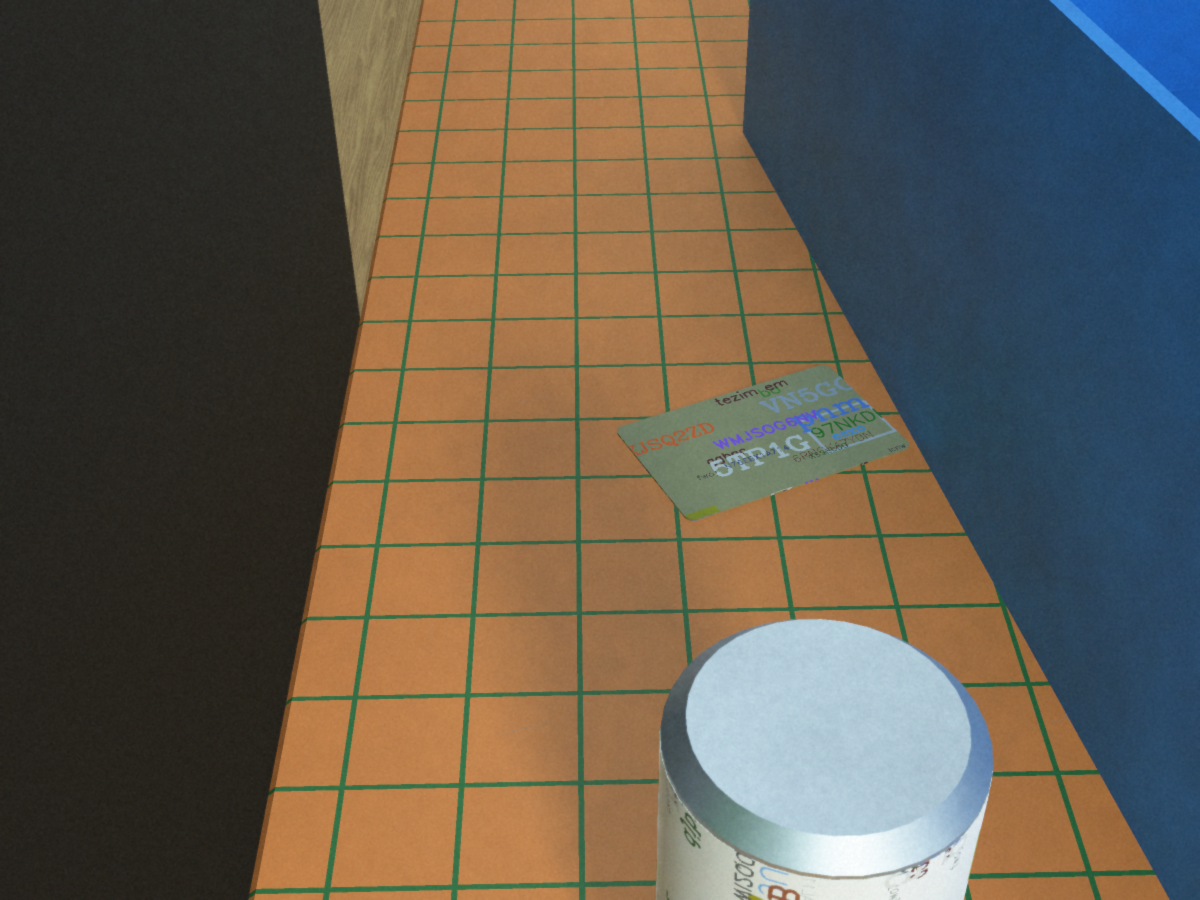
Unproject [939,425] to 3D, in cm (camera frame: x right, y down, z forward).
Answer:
(11.0, -0.8, 48.3)

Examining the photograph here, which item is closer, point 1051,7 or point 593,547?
point 1051,7

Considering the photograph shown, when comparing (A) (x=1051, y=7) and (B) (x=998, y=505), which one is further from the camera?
(B) (x=998, y=505)

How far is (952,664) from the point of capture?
0.428 m

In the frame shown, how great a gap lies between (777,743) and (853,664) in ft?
0.072

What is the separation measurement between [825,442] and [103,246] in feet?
1.378

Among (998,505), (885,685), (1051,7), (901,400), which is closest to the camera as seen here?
(885,685)

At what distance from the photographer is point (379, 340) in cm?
55.9

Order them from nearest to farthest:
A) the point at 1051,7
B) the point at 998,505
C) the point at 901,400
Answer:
the point at 1051,7 < the point at 998,505 < the point at 901,400

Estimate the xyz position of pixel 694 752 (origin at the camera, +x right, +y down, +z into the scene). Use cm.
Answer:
(1.5, 4.7, 23.3)

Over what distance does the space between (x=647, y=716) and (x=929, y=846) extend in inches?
7.69

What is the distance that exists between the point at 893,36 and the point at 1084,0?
0.775 ft

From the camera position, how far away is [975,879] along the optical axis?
37.2 cm

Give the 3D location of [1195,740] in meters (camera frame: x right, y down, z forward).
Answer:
(0.137, 0.067, 0.345)

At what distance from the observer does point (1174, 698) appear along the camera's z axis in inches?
13.86

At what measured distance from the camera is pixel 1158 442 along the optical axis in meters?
0.345

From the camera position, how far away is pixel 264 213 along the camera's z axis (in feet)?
3.715

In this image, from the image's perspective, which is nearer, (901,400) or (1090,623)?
(1090,623)

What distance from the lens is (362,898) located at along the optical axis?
36.9 cm

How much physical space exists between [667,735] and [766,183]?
445mm

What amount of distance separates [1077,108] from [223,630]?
0.744 m

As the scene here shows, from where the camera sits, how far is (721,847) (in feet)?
0.743

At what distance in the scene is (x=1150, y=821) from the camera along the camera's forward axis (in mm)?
372
